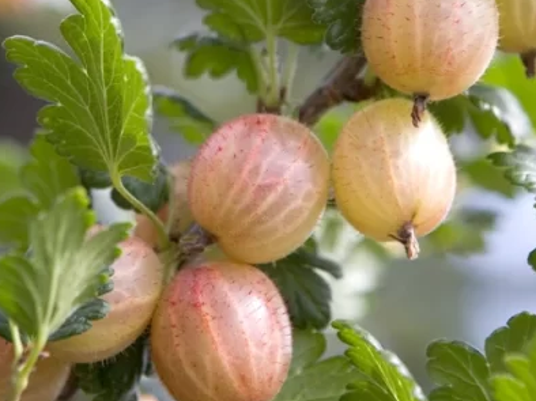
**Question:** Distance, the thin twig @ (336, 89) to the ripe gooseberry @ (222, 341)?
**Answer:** 4.9 centimeters

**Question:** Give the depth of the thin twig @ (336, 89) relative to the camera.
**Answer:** 23.5 centimeters

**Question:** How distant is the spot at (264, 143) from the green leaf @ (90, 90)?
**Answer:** 2.5 centimeters

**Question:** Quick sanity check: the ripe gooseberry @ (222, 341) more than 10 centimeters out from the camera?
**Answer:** Yes

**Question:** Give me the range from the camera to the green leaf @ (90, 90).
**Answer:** 21.1 centimeters

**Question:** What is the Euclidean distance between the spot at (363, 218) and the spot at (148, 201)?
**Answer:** 3.7 centimeters

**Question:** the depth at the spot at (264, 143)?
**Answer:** 21.3 centimeters

